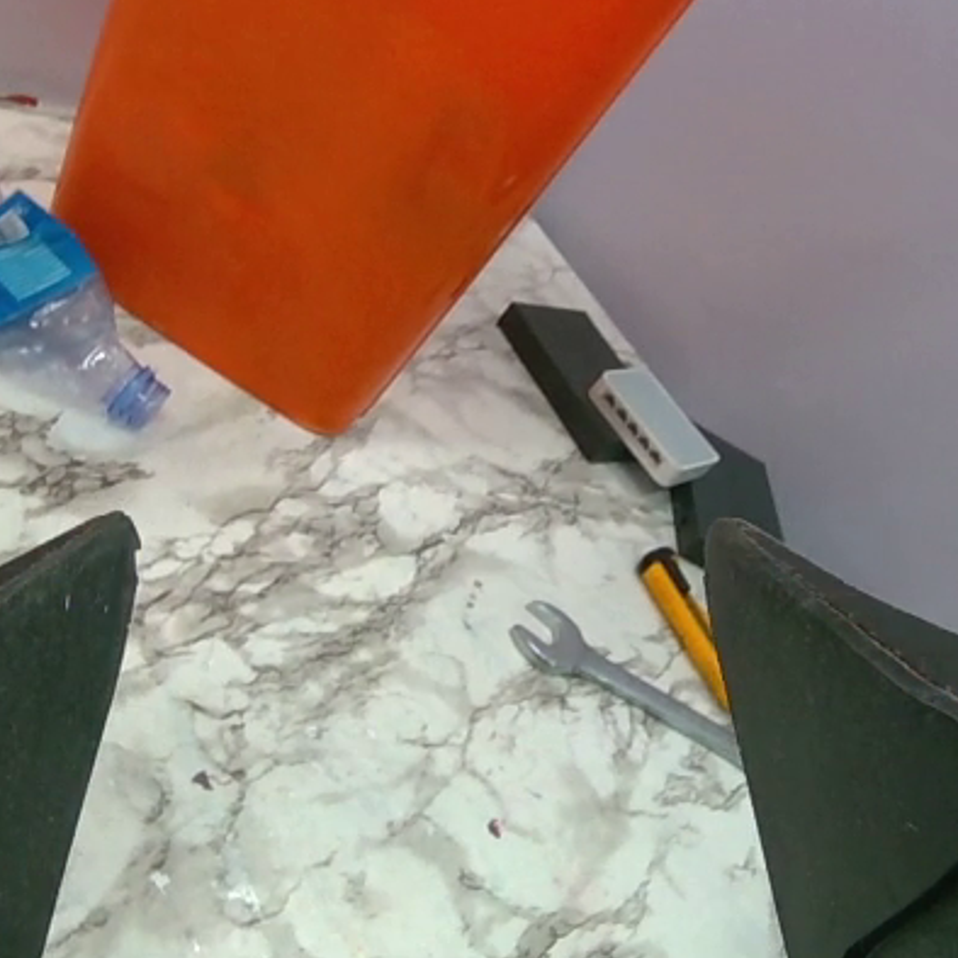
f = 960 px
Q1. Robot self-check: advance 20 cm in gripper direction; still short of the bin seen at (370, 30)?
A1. yep

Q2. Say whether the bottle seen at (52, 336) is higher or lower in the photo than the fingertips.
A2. higher

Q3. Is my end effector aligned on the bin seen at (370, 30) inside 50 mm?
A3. nope

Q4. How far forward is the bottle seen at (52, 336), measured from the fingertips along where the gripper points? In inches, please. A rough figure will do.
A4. 11 in

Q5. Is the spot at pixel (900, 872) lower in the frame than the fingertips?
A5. yep

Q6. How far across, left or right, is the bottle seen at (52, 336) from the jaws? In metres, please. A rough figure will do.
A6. left: 0.22 m

